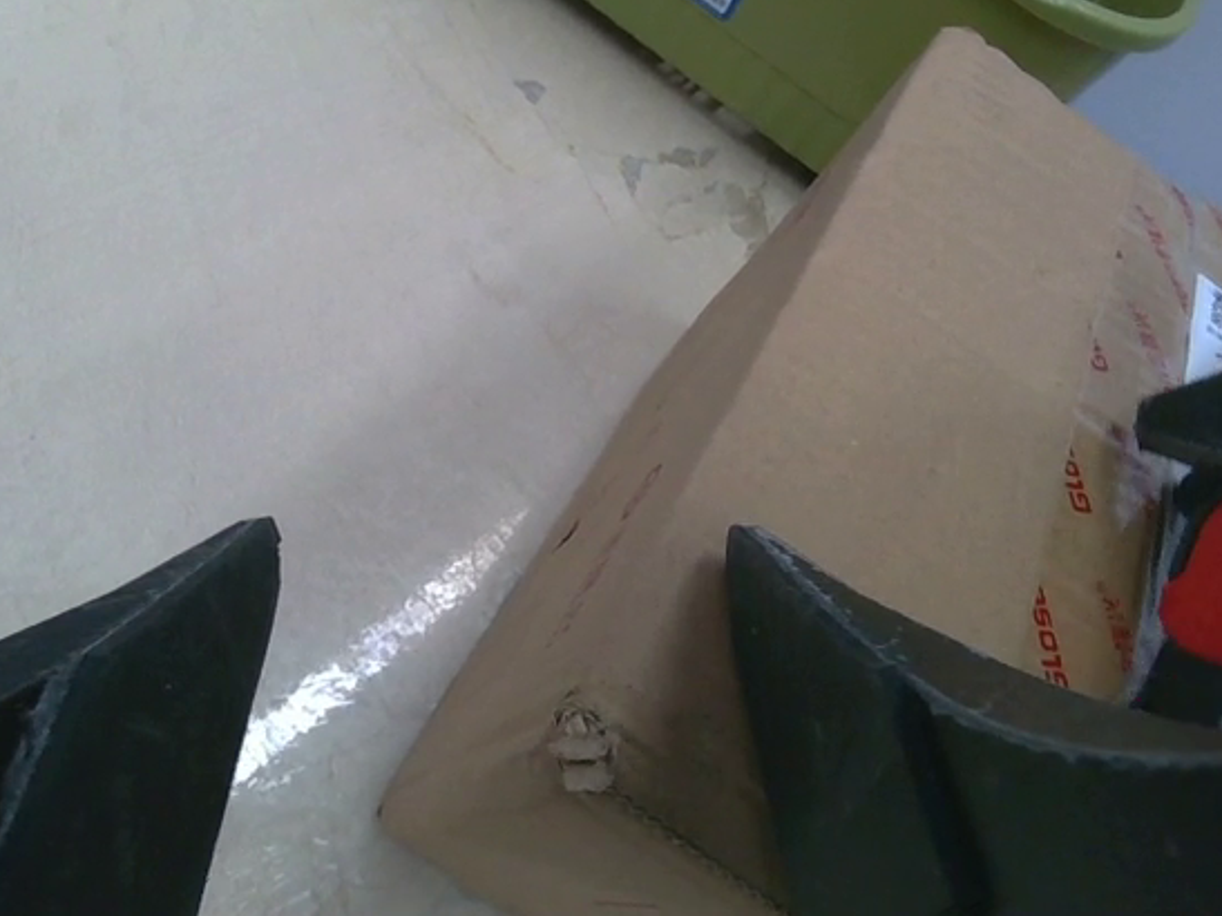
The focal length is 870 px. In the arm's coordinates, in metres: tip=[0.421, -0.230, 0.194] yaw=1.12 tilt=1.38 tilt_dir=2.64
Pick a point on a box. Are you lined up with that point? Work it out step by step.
Box: pixel (914, 380)
Going straight down, the gripper lands at: (370, 727)
Error right in the picture ≈ 0.091 m
Error up in the picture ≈ 0.046 m
Picture right, in the arm's axes = (cos(yaw), sin(yaw)) = (cos(1.12), sin(1.12)) = (0.436, 0.900)
Picture up, in the arm's axes = (-sin(yaw), cos(yaw)) = (-0.900, 0.436)
Move = error right * picture right + error up * picture up = 0.091 * (0.436, 0.900) + 0.046 * (-0.900, 0.436) = (-0.002, 0.102) m
Target = tip + move = (0.421, -0.230) + (-0.002, 0.102) = (0.419, -0.128) m
Distance to move = sqrt((-0.002)^2 + 0.102^2) = 0.102 m
Lined up (within 0.02 m)? 0.102 >= 0.02, so no
